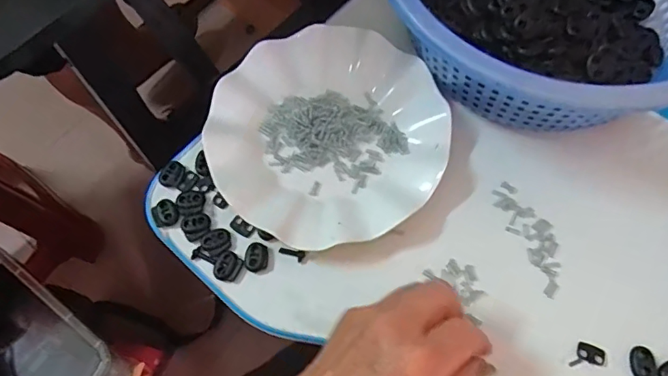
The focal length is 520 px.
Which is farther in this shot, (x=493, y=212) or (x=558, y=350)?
(x=493, y=212)

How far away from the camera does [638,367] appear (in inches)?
13.46

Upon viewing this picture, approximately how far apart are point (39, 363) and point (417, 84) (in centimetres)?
58.7

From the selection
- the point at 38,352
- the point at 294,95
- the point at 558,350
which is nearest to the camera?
the point at 558,350

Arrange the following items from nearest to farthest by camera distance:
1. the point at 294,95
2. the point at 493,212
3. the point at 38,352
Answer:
1. the point at 493,212
2. the point at 294,95
3. the point at 38,352

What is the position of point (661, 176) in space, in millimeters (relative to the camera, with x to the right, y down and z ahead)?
(247, -9, 392)

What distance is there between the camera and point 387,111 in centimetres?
42.1

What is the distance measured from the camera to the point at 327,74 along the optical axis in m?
0.432

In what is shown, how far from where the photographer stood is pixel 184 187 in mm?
404

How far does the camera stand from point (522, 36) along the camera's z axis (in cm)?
37.3

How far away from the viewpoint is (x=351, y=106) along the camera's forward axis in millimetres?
422

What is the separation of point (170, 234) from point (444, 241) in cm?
20.3

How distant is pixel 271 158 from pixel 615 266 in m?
0.264

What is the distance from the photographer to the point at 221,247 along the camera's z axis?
15.07 inches

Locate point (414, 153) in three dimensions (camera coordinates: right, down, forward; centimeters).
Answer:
(6.2, -2.7, 40.0)

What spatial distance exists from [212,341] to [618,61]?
0.825 meters

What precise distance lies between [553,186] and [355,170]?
151mm

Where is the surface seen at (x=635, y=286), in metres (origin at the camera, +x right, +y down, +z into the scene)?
(0.212, 0.069, 0.365)

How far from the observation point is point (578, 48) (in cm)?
38.7

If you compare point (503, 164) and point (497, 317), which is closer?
point (497, 317)

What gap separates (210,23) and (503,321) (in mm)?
1167

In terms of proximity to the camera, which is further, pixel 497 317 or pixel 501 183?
pixel 501 183

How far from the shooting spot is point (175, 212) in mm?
395
